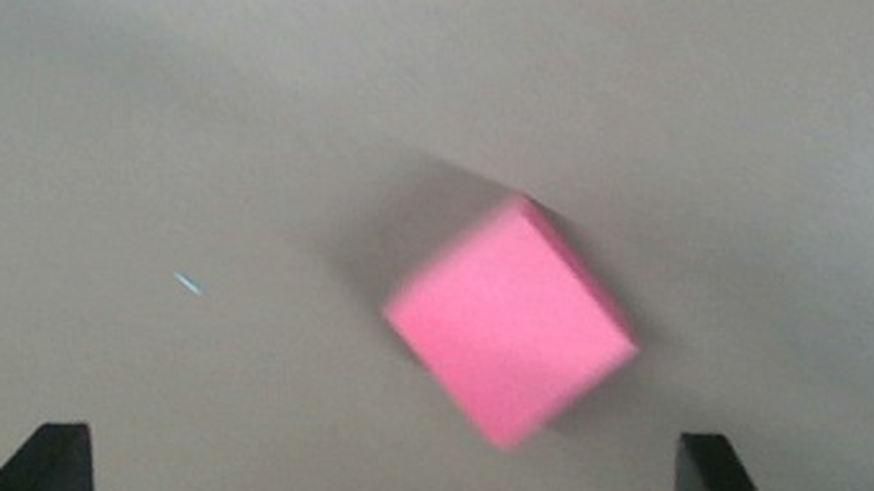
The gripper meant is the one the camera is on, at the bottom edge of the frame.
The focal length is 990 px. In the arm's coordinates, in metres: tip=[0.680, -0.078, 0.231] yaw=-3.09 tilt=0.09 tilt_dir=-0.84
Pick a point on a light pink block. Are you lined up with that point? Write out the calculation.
Light pink block: at (504, 315)
Going straight down, the gripper lands at: (449, 280)
Gap right in the image ≈ 0.019 m
Gap up in the image ≈ -0.013 m
Image right, in the arm's axes = (cos(yaw), sin(yaw)) = (cos(-3.09), sin(-3.09)) = (-0.999, -0.052)
Image up, in the arm's axes = (-sin(yaw), cos(yaw)) = (0.052, -0.999)
Move = gap right × image right + gap up × image up = 0.019 × (-0.999, -0.052) + (-0.013) × (0.052, -0.999) = (-0.020, 0.012) m
New position = tip + move = (0.680, -0.078) + (-0.020, 0.012) = (0.660, -0.066) m
Distance to move = √((-0.020)² + 0.012²) = 0.023 m
Lined up (within 0.02 m)? 0.023 ≥ 0.02, so no
